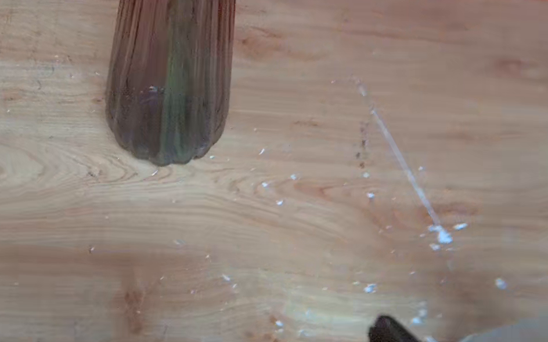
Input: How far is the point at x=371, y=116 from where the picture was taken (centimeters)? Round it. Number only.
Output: 41
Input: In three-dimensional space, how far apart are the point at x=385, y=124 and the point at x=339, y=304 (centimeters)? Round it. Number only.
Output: 18
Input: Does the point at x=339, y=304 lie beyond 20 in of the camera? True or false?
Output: False.
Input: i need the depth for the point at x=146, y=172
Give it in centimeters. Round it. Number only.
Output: 30
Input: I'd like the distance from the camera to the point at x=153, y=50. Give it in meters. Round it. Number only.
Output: 0.23
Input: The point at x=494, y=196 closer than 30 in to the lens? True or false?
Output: True.
